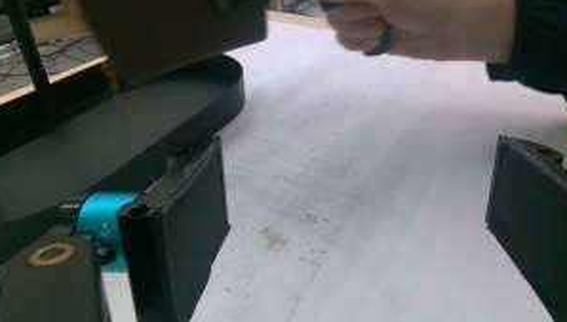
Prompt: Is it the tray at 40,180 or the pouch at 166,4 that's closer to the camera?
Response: The pouch, by the look of it.

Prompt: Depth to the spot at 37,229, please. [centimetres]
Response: About 24.7 cm from the camera.

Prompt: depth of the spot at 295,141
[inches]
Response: Maybe 13.9 in.

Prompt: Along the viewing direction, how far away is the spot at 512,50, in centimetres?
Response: It's about 30.7 cm away.

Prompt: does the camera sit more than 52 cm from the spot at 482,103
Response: No

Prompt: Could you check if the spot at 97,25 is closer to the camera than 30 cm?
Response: Yes

